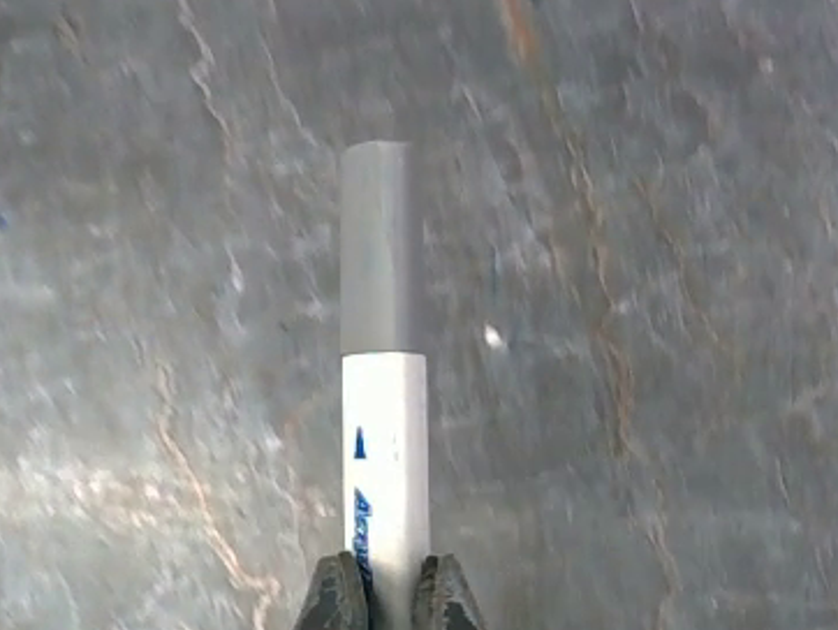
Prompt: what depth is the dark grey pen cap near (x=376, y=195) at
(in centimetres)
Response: 14.1

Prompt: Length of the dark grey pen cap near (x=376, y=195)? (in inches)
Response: 1.2

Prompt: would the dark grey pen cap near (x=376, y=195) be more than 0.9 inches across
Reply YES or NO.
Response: NO

